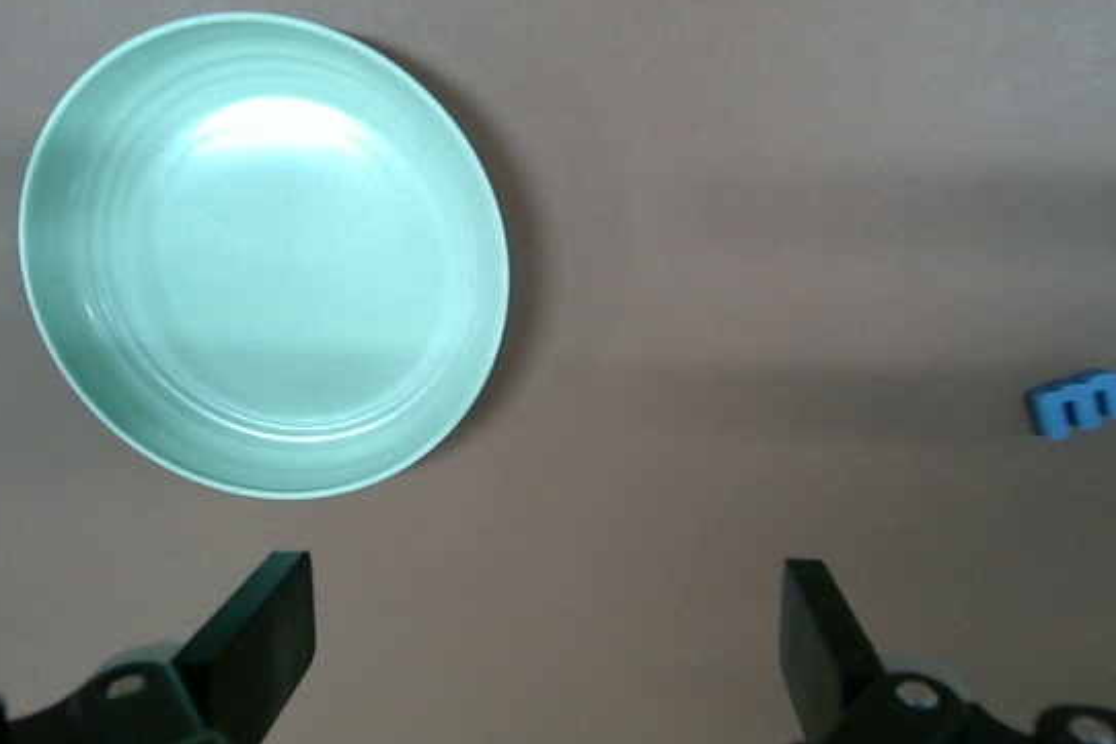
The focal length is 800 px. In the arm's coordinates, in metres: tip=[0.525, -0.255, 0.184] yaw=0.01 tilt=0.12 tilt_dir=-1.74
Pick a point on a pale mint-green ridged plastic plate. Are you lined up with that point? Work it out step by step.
Pale mint-green ridged plastic plate: pixel (266, 262)
Going straight down, the gripper lands at: (583, 348)
Offset right in the picture ≈ -0.136 m
Offset up in the picture ≈ 0.042 m
Picture right, in the arm's axes = (cos(yaw), sin(yaw)) = (cos(0.01), sin(0.01)) = (1.000, 0.010)
Picture up, in the arm's axes = (-sin(yaw), cos(yaw)) = (-0.010, 1.000)
Move = offset right · picture right + offset up · picture up = -0.136 · (1.000, 0.010) + 0.042 · (-0.010, 1.000) = (-0.136, 0.041) m
New position = tip + move = (0.525, -0.255) + (-0.136, 0.041) = (0.389, -0.214) m
Length of the move = √((-0.136)² + 0.041²) = 0.142 m
Lined up (within 0.02 m)? 0.142 ≥ 0.02, so no
